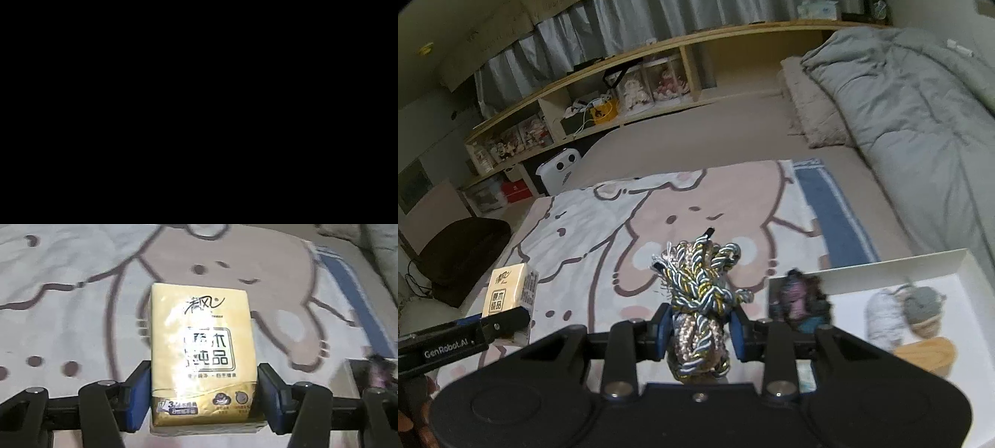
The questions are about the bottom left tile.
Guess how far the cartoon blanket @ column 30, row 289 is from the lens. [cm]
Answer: About 40.1 cm.
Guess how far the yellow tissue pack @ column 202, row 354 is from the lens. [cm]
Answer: About 14.0 cm.
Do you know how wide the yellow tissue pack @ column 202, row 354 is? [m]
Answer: Roughly 0.046 m.
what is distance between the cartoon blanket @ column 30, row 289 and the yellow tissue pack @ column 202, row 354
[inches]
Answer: Somewhere around 13.9 in.
